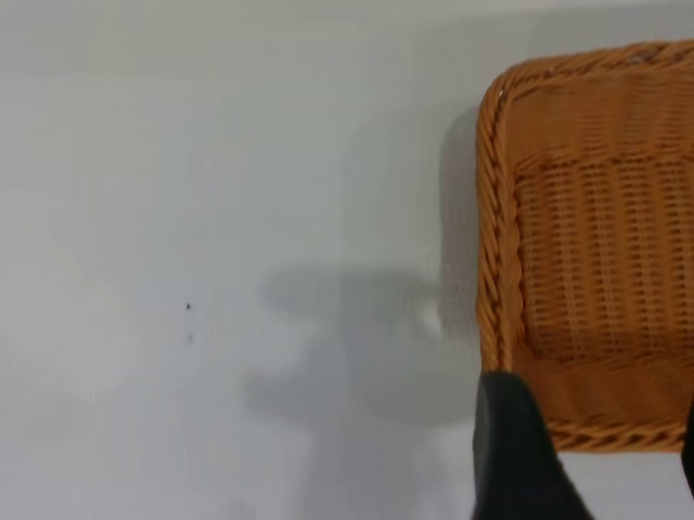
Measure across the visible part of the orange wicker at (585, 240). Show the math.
Physical size ≈ 20.3 cm
Edge pixels: (585, 53), (585, 450)
Size in the image = 450 - 53 = 397 px
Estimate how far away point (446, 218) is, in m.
0.428
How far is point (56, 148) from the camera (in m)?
0.440
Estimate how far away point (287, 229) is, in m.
0.431
